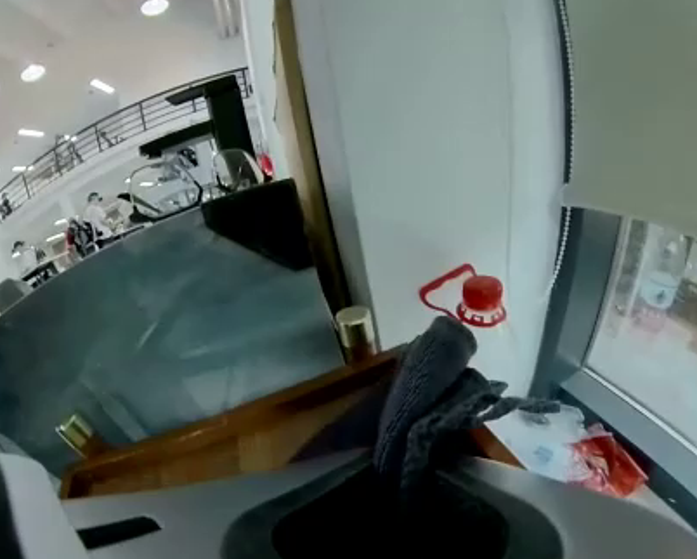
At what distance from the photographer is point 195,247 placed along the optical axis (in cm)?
16.8

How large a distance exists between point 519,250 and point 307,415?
25.3cm

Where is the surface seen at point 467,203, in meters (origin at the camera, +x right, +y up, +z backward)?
(0.099, 0.068, -0.207)

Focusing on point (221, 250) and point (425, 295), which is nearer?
point (221, 250)

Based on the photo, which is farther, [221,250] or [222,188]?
[222,188]

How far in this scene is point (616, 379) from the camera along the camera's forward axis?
299mm

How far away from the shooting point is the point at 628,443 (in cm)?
20.2

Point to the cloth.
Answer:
(434, 374)

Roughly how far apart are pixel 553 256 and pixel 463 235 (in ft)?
0.475

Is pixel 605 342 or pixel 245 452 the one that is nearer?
pixel 245 452

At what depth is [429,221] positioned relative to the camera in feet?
0.675

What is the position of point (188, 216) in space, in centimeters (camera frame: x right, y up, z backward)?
(-10.3, 4.2, -16.1)

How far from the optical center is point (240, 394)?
0.686 ft

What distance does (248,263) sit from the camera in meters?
0.181

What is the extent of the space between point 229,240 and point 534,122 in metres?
0.274

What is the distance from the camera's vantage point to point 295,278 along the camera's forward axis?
0.193 m

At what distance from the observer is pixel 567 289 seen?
10.17 inches

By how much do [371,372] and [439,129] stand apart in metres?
0.189
